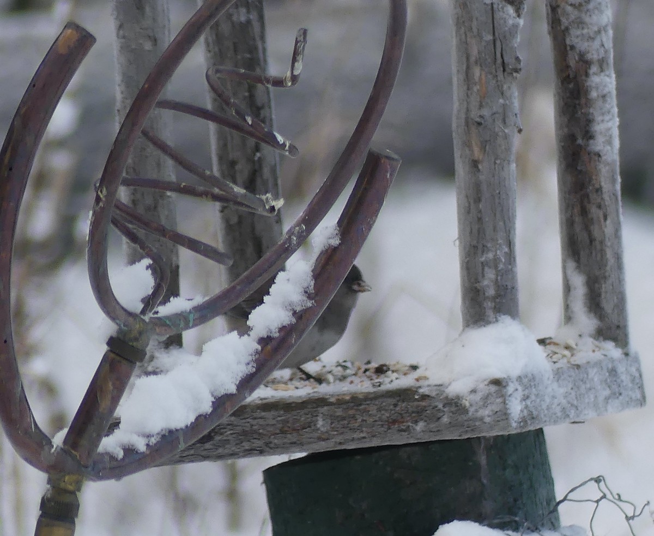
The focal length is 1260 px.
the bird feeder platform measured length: 37 cm
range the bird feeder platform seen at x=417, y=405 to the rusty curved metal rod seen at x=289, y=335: 17 cm
